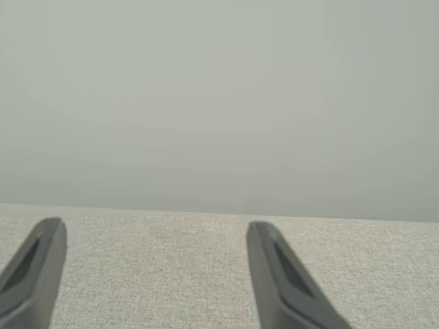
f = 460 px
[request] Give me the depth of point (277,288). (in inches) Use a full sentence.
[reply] The distance between the lens and point (277,288) is 3 inches.
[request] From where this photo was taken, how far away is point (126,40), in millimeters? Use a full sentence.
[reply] Measured from the camera, point (126,40) is 599 millimeters away.
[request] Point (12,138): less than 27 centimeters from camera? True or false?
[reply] False.
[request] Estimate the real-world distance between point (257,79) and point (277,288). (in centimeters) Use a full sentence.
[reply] The real-world distance between point (257,79) and point (277,288) is approximately 54 centimeters.
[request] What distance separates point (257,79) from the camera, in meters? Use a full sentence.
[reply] The z-distance from the camera to point (257,79) is 0.61 meters.
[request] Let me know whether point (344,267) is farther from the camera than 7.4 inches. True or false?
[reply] True.
